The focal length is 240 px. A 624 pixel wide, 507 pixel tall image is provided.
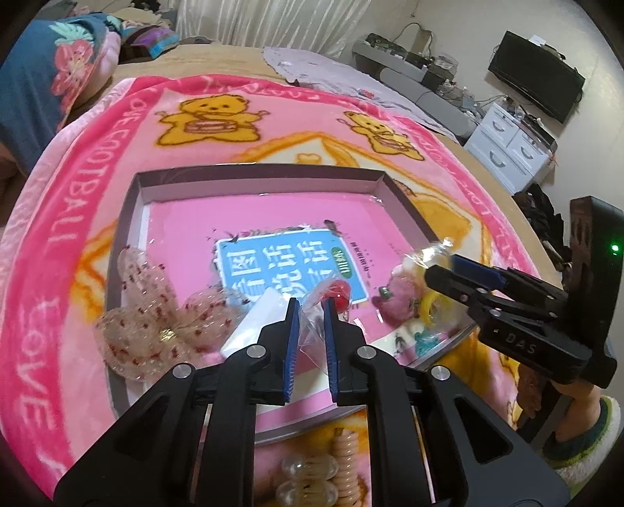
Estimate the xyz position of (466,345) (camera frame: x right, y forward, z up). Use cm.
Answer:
(17.3, 21.1, -10.8)

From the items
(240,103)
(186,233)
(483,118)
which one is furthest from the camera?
(483,118)

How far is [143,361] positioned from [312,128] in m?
0.433

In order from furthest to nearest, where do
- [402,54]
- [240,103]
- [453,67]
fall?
1. [402,54]
2. [453,67]
3. [240,103]

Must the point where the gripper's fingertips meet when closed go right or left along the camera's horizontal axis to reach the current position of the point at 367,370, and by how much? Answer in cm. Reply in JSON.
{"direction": "right", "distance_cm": 1.9}

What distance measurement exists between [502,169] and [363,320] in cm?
164.3

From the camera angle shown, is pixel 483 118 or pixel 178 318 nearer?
pixel 178 318

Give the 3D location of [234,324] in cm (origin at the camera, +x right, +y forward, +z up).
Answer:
(-5.0, 14.8, -5.0)

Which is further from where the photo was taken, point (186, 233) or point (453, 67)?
point (453, 67)

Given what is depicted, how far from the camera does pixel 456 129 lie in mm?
1375

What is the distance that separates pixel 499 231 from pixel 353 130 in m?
0.402

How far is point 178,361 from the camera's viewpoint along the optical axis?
113 mm

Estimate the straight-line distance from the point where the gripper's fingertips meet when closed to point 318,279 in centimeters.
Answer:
7.8

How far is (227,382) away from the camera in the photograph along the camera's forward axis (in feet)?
0.198

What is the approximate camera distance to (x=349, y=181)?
297 millimetres

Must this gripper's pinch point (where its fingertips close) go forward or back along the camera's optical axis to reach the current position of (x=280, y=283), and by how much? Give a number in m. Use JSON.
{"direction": "forward", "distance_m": 0.064}

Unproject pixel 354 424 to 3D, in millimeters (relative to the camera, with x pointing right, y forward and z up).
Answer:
(32, 140, -129)

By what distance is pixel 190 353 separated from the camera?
0.119m

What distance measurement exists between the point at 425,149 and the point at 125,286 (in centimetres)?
67.1

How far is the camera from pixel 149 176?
18.7cm

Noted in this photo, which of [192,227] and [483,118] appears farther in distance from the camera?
[483,118]

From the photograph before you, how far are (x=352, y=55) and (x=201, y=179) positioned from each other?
3.051 meters

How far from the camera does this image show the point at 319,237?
0.781 feet

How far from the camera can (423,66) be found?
167.7 centimetres

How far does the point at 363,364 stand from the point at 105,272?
0.211 metres

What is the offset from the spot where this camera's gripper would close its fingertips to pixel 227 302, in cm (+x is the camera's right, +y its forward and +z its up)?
(-5.7, 2.4, -0.2)

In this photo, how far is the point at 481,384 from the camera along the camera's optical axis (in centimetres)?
18.0
